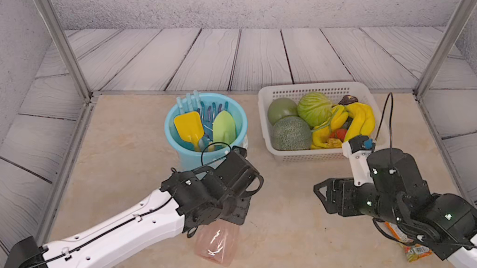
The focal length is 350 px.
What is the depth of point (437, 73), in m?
1.179
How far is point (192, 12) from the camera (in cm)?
104.3
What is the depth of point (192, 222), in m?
0.531
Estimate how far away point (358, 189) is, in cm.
63.9
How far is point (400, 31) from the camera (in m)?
1.088
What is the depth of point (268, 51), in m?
1.136
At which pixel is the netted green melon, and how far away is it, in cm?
(289, 132), 97.3 cm
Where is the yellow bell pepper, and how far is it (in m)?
(321, 138), 1.040 m
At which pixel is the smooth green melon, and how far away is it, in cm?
(279, 108), 109.0 cm
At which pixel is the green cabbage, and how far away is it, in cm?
(314, 109), 100.7 cm
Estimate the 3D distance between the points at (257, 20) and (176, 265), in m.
0.712
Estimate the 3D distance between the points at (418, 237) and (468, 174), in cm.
68.2
